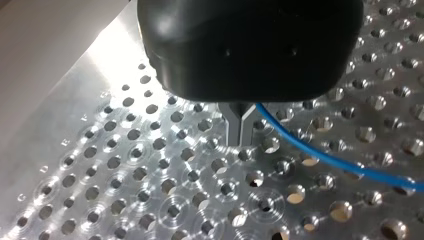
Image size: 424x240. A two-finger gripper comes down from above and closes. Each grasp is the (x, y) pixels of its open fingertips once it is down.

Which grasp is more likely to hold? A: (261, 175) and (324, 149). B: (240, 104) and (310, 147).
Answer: B

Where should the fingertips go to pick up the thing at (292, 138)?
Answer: [[243, 141], [300, 115]]

